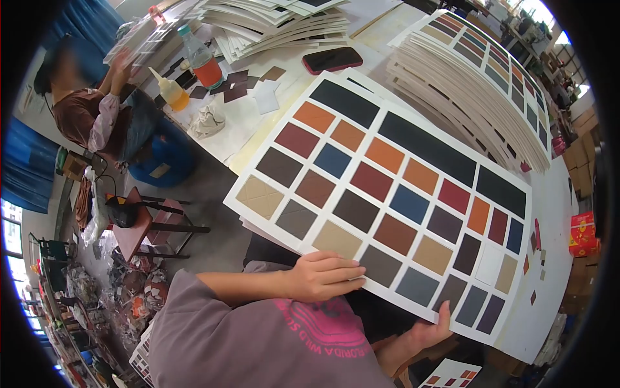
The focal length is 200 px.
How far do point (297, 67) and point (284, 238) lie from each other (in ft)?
1.50

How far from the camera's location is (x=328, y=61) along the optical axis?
61.9cm

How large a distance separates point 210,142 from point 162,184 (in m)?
1.02

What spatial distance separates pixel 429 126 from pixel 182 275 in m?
0.58

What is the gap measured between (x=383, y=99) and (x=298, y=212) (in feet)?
0.99

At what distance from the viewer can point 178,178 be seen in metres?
1.13

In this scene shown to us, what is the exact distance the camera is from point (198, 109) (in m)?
0.47

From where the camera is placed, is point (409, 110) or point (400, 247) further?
point (409, 110)

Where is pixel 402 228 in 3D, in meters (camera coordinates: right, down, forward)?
(0.163, 0.060, 0.303)

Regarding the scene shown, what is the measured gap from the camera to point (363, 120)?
36.3 cm

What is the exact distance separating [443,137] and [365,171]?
8.44 inches

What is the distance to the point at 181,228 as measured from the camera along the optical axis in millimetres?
1049

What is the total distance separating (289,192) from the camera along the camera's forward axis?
0.32 metres

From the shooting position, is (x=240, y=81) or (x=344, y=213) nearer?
(x=344, y=213)

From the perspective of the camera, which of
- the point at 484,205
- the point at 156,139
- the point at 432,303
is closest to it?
the point at 432,303

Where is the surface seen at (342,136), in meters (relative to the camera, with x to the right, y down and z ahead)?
(0.067, -0.103, 0.353)

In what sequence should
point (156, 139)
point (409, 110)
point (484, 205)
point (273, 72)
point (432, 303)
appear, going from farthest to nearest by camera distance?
point (156, 139) → point (273, 72) → point (409, 110) → point (484, 205) → point (432, 303)

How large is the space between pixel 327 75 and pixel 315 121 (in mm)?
136

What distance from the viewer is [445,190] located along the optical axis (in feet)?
1.01

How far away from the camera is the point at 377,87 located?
387 mm

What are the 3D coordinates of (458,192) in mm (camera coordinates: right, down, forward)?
(295, -1, 301)

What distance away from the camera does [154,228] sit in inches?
42.62
